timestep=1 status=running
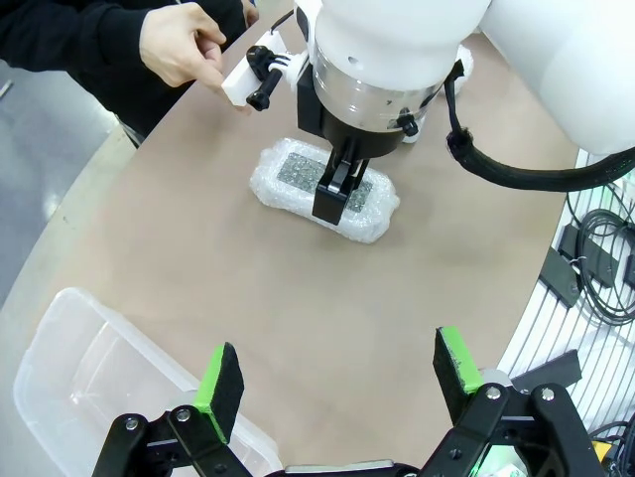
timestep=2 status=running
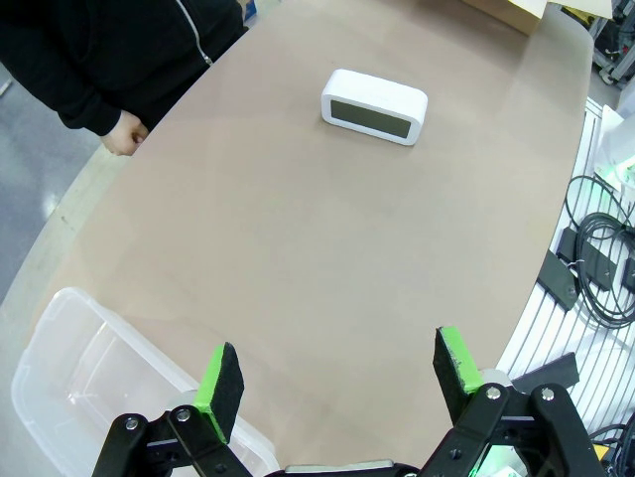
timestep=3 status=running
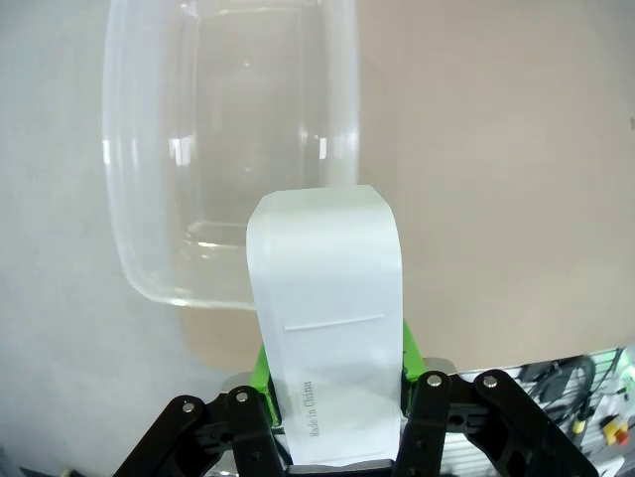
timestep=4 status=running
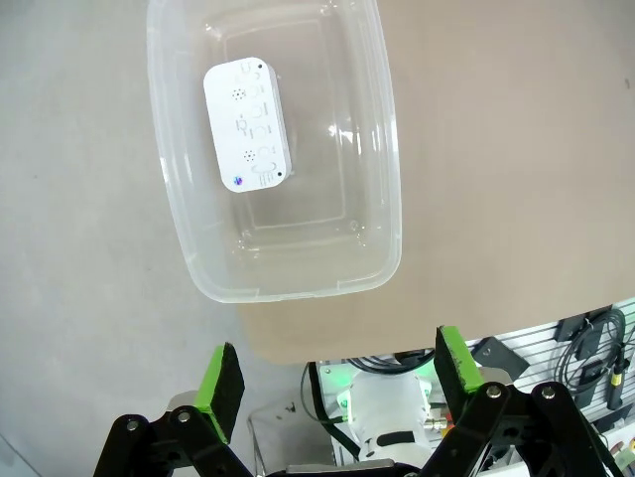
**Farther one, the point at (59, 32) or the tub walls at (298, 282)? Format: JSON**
{"value": "point at (59, 32)"}

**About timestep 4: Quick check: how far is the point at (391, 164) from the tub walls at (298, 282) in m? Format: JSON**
{"value_m": 0.149}

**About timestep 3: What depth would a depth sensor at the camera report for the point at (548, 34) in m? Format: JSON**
{"value_m": 0.308}

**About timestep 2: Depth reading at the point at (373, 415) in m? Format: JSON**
{"value_m": 0.391}

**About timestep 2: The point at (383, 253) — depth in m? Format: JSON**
{"value_m": 0.443}

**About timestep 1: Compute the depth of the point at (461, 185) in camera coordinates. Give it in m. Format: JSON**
{"value_m": 0.459}

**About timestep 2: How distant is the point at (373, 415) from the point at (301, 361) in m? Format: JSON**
{"value_m": 0.110}

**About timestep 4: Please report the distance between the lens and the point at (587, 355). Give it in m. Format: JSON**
{"value_m": 0.641}

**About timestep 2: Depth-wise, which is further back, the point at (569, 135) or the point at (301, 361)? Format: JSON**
{"value": "point at (569, 135)"}

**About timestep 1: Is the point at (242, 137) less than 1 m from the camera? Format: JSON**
{"value": true}

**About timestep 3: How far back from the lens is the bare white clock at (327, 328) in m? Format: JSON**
{"value_m": 0.110}

